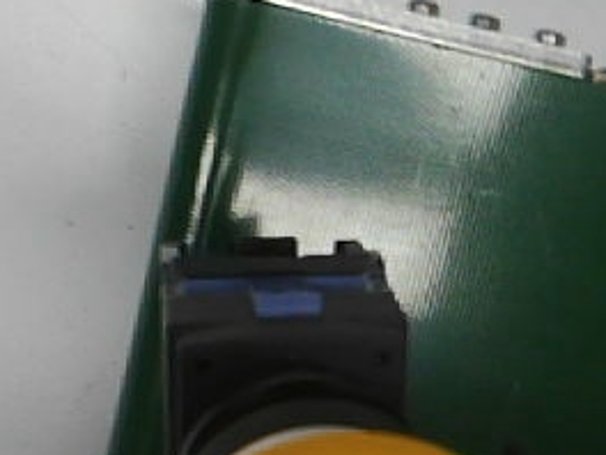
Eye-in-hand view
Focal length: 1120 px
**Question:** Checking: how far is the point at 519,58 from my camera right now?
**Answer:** 23.1 centimetres

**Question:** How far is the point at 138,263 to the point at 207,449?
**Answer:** 17.5 centimetres

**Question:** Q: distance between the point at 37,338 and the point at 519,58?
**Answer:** 14.2 centimetres

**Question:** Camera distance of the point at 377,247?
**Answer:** 22.9 centimetres

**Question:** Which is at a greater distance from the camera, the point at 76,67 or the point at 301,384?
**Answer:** The point at 76,67

